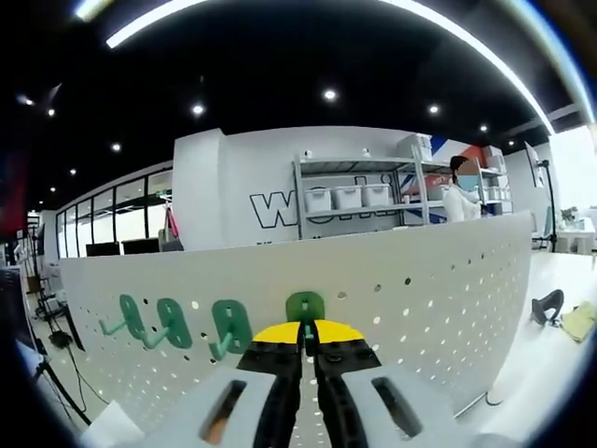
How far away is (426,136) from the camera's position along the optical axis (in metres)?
2.187

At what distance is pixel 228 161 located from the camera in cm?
247.0

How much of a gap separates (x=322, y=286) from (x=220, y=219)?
232.2cm

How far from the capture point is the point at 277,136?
252.5 centimetres

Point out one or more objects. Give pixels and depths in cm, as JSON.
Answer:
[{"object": "green hook assembly", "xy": [306, 308], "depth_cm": 11.9}, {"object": "white perforated mounting plate", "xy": [437, 280], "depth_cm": 12.9}]

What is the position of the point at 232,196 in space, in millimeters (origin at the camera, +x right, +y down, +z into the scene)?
(-933, -425, 2472)

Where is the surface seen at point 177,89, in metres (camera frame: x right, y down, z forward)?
(-1.595, -1.770, 1.643)

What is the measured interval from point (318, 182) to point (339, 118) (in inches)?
42.49

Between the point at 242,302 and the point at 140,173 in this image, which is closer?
the point at 242,302

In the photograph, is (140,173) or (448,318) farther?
(140,173)

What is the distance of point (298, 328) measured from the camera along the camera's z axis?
9.9 centimetres

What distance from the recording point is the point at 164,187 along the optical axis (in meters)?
2.809

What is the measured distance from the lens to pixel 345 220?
2584 millimetres

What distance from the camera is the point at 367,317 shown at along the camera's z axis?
0.409 ft

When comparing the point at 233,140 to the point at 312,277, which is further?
the point at 233,140

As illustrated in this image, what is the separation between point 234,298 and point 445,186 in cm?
299.8

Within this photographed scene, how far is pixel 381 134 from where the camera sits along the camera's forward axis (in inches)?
105.02

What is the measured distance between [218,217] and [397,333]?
234.7cm
